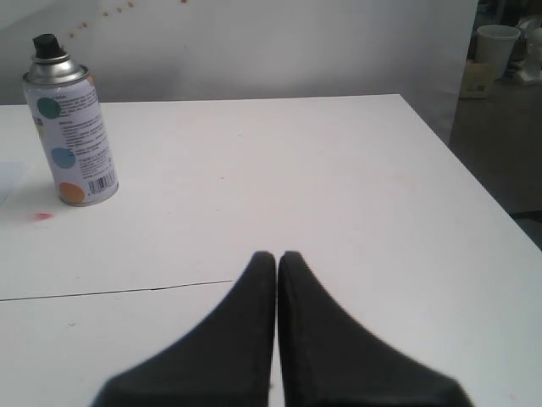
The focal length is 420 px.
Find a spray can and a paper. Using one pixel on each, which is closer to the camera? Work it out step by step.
Spray can: pixel (59, 89), depth ≈ 37.5 cm
Paper: pixel (13, 173), depth ≈ 49.2 cm
Compare the depths: 37.5 < 49.2
Answer: spray can
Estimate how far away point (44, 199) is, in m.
0.452
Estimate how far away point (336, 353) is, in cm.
6.6
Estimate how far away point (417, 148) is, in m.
0.560
